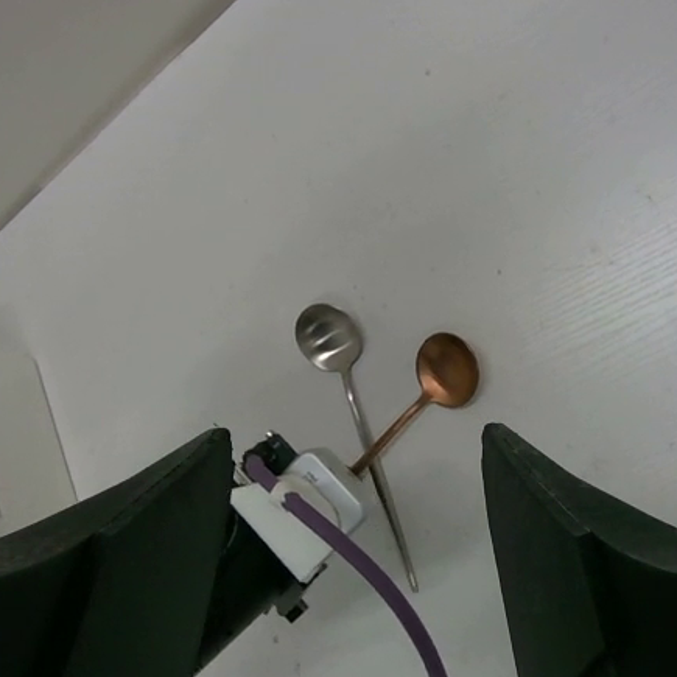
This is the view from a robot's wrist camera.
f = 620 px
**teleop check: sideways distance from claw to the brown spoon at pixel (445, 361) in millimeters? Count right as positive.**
50

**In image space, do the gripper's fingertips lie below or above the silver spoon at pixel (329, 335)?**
below

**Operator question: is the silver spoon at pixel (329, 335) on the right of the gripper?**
no

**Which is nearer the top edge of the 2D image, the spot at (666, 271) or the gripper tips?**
the spot at (666, 271)

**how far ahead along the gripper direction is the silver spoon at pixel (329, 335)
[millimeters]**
212

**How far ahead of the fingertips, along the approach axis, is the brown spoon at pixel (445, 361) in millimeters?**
174

